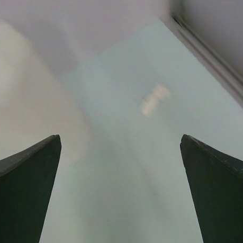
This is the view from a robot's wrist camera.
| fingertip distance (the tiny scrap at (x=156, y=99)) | 37 cm |
